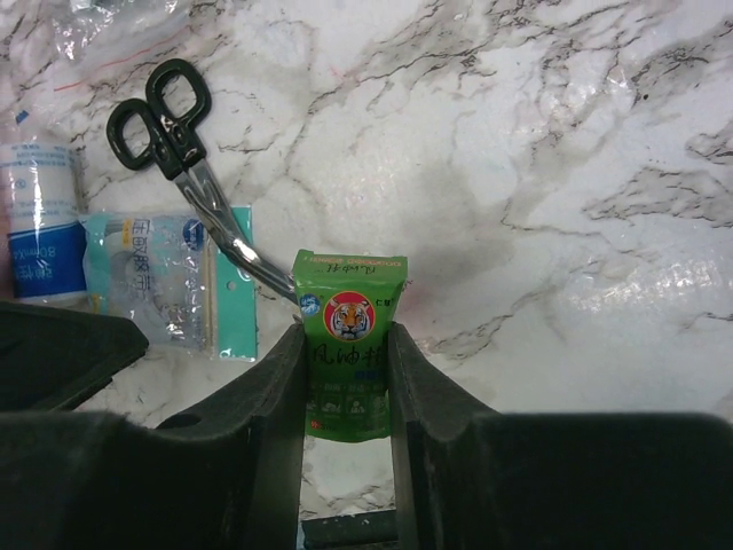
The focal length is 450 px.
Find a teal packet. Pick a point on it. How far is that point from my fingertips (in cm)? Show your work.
Where the fingertips would meet: at (351, 337), depth ≈ 14.9 cm
Teal packet: at (154, 269), depth ≈ 22.7 cm
Forward = object depth - fingertip depth = 22.7 - 14.9 = 7.8 cm
Right of the fingertips ≈ -10.3 cm
Down from the fingertips ≈ -2.3 cm
Straight-line distance = √(forward² + right² + down²) = √(7.8² + (-10.3)² + (-2.3)²) = 13.1 cm
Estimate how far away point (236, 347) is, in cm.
23.1
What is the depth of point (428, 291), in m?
0.201
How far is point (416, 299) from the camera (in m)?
0.203
